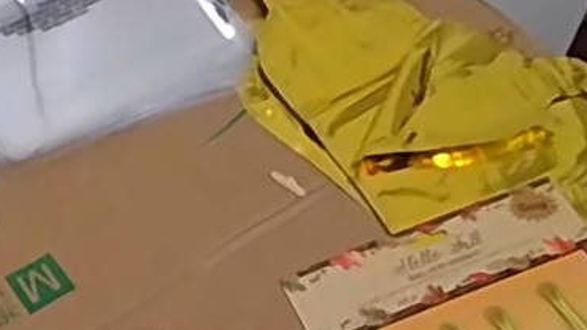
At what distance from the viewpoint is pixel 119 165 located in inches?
24.01

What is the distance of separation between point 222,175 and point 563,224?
0.726ft

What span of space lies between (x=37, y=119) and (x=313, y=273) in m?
0.409

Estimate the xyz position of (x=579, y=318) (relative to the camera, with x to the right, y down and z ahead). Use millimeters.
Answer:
(171, 93, 569)

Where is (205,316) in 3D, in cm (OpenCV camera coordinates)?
(-5.4, 9.3, 55.1)

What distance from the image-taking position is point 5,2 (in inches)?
32.63

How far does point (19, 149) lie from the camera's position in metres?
0.860

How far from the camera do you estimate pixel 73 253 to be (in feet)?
1.856

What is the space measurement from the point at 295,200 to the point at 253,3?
0.187 meters

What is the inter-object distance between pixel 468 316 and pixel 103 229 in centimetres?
23.4

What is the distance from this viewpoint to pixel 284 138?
642 mm

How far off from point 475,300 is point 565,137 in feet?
0.516

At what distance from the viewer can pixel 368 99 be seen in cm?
65.9

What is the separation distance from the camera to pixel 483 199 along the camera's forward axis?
0.618m

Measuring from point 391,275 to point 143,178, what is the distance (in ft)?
0.577

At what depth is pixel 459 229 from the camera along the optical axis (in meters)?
0.600

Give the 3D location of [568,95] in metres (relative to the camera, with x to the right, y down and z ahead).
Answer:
(0.191, -0.047, 0.680)

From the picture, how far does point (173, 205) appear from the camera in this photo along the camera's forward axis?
59.6 centimetres
